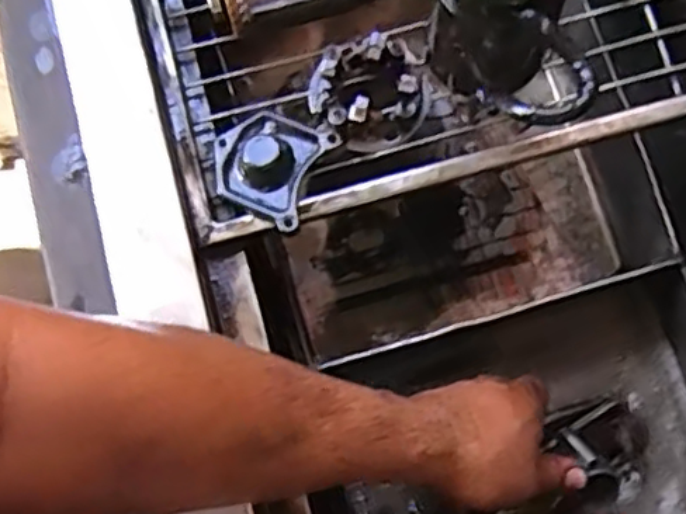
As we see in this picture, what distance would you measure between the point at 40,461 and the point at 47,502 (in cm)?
2.7

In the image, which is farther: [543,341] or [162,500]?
[543,341]

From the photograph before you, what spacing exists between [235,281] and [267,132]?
0.092 m

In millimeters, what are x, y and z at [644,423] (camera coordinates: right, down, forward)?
(223, 123, 616)

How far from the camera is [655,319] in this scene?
0.611 meters

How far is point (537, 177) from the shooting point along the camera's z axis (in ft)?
2.259

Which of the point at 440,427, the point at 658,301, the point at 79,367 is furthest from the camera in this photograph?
the point at 658,301

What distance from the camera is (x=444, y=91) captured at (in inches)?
20.15

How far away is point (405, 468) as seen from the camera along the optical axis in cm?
44.9

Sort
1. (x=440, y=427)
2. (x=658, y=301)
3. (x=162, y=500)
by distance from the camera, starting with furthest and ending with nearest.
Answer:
(x=658, y=301) > (x=440, y=427) > (x=162, y=500)

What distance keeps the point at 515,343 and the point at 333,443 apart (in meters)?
0.250

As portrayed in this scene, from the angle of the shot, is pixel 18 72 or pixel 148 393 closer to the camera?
pixel 148 393

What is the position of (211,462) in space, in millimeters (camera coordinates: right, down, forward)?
(-59, 92, 374)

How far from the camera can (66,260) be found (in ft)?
1.583

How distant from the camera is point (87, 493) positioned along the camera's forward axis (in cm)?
35.2

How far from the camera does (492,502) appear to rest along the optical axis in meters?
0.487

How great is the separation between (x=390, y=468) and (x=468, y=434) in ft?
0.187

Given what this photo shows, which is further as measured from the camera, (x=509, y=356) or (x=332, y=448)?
(x=509, y=356)

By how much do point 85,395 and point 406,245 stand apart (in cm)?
55.3

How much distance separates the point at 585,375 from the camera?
0.623 meters

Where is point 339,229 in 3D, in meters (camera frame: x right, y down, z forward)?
(-0.004, -0.028, 0.856)

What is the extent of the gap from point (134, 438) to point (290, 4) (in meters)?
0.281

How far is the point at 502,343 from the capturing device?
0.621 m
